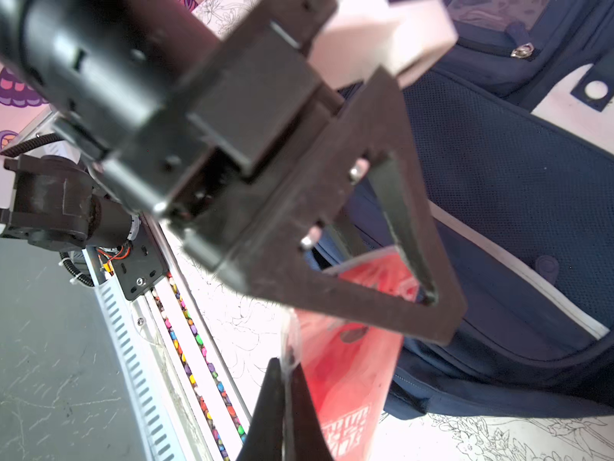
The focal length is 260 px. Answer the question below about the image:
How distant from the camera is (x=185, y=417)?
305 mm

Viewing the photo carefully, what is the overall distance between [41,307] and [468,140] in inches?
23.40

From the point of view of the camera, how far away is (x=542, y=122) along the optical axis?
216 mm

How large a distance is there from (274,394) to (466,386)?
19.0cm

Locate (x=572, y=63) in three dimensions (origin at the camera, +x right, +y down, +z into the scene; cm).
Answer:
(21.2, -12.5, 23.0)

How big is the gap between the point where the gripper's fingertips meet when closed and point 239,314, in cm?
24.2

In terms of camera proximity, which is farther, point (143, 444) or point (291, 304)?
point (143, 444)

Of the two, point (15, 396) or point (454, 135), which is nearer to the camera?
point (454, 135)

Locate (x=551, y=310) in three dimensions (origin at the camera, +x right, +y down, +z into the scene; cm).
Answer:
(15.9, 4.9, 18.9)

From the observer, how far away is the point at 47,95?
0.241 ft

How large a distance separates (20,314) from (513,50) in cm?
71.2

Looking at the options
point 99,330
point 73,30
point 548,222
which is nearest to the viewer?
point 73,30

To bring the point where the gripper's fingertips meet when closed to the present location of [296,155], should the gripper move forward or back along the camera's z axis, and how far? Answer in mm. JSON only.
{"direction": "back", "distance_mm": 30}

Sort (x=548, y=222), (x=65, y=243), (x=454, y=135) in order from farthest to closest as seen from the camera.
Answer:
(x=65, y=243), (x=454, y=135), (x=548, y=222)

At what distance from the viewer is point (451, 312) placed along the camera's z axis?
0.315 ft

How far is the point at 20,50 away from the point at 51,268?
1.525 feet

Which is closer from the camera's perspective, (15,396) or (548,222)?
(548,222)

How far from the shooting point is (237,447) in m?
0.29

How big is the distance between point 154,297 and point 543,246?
41.4 centimetres

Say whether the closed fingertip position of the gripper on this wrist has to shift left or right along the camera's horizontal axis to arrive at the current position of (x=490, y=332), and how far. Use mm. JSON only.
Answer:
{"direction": "right", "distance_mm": 130}

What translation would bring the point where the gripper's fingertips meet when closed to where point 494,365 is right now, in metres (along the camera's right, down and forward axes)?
(0.141, 0.040, 0.105)

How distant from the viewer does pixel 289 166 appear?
0.06m

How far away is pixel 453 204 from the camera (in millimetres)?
220

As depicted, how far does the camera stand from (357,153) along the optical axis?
0.234 ft

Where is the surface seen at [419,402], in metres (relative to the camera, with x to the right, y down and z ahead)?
(0.092, 0.134, 0.230)

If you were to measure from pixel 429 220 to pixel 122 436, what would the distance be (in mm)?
433

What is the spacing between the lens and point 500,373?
202 mm
